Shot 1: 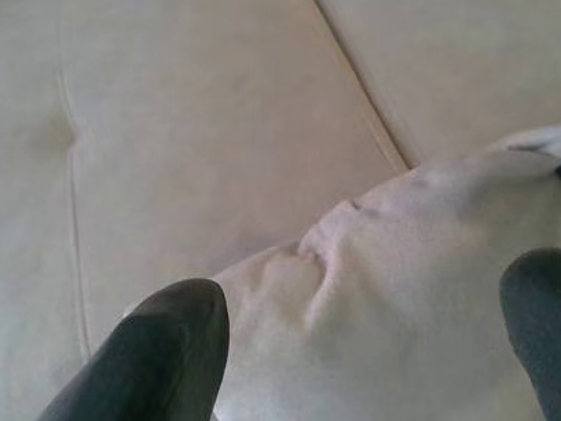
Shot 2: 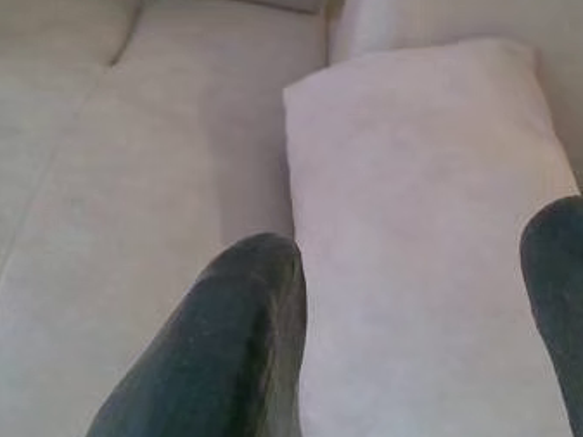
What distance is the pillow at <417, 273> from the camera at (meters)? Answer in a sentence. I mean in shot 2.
The scene depth at the pillow at <417, 273> is 0.527 m.
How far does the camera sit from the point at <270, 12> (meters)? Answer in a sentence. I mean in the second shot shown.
Relative to the camera, the point at <270, 12> sits at a depth of 1.032 m.
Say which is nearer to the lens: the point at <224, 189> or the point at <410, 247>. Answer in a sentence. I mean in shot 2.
Of the two, the point at <224, 189> and the point at <410, 247>, the one nearest the camera is the point at <410, 247>.
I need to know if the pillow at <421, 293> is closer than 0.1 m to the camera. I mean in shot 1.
nope
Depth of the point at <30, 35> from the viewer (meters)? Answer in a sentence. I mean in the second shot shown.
The distance between the lens and the point at <30, 35> is 0.857 m.
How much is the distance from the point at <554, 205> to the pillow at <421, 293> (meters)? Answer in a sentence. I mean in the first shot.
In the real scene, the point at <554, 205> and the pillow at <421, 293> are separated by 0.079 m, point to point.
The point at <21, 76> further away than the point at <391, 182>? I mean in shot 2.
yep
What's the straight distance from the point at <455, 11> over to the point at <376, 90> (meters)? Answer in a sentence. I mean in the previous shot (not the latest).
Measured point to point, the point at <455, 11> and the point at <376, 90> are 0.102 m apart.
